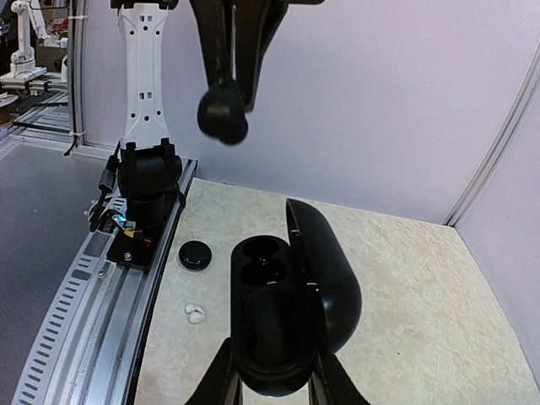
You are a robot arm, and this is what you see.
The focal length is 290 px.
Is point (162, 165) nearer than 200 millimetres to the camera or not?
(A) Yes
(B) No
(B) No
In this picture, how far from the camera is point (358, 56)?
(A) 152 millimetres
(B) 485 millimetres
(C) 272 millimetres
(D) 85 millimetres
(B) 485 millimetres
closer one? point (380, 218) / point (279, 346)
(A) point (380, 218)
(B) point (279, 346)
(B) point (279, 346)
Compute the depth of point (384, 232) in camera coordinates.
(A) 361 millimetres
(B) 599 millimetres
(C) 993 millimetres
(B) 599 millimetres
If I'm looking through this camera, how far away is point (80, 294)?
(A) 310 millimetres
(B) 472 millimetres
(A) 310 millimetres
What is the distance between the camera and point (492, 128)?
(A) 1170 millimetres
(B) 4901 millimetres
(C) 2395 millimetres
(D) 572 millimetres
(D) 572 millimetres
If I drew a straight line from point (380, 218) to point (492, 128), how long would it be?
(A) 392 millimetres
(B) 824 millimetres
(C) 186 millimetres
(A) 392 millimetres
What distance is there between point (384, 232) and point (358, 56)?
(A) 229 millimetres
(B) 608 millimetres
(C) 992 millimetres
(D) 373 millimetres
(D) 373 millimetres
